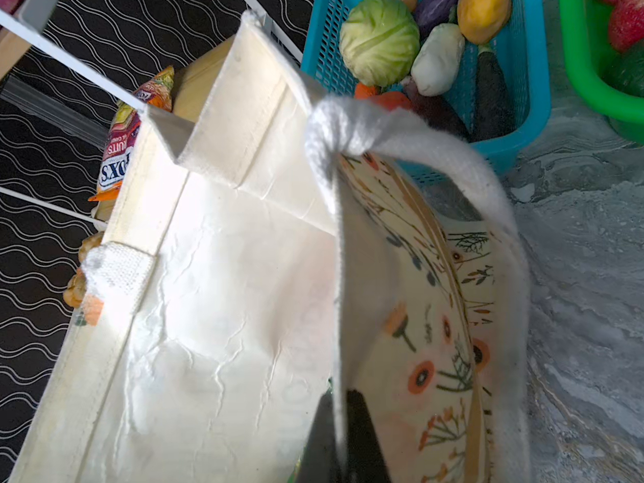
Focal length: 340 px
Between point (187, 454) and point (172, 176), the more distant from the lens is point (187, 454).
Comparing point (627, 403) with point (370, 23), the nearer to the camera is point (627, 403).
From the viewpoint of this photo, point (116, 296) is 23.0 centimeters away.
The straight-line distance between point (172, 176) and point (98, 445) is 17.3 centimeters.
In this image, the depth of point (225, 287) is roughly 23.9 centimeters.
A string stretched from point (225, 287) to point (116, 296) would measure 6.7 centimeters.
